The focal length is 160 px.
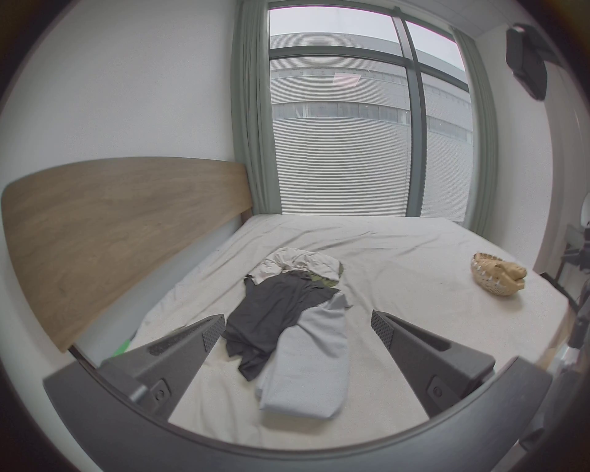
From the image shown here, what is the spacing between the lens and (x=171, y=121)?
0.540 meters

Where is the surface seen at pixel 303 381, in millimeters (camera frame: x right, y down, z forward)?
(17, 265, 226)

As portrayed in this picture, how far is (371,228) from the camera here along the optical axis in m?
1.028

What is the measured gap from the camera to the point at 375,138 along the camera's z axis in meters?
1.232

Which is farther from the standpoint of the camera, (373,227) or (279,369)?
(373,227)

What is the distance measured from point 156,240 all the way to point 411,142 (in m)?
2.027

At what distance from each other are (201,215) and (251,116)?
95.6 centimetres

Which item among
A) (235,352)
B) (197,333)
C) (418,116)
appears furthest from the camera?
(418,116)

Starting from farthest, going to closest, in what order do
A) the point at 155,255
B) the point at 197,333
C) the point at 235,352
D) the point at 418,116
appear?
the point at 418,116 > the point at 155,255 > the point at 235,352 > the point at 197,333

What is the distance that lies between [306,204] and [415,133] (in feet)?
4.277

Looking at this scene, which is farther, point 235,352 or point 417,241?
point 417,241

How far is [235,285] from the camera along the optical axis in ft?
1.781

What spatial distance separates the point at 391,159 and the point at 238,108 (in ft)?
4.804

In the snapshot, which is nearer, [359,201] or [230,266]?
[230,266]

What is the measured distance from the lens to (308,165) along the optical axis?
1.379 metres

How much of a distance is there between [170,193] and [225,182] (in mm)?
484

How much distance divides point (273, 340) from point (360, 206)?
143.3cm

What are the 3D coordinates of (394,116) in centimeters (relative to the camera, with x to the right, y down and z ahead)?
(94.5, -113.3, 112.9)

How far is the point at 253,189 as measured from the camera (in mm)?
1361

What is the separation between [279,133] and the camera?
1.294 m

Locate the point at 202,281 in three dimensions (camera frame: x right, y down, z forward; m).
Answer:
(-0.351, 0.171, 0.543)

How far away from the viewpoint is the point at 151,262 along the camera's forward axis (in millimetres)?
433

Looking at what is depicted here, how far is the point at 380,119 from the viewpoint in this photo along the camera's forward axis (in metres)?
1.160
